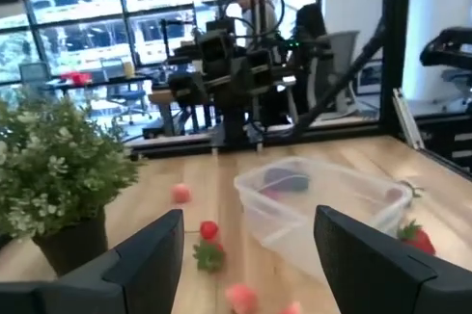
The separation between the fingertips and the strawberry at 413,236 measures 31.3 cm.
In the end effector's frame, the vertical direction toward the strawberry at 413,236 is down.
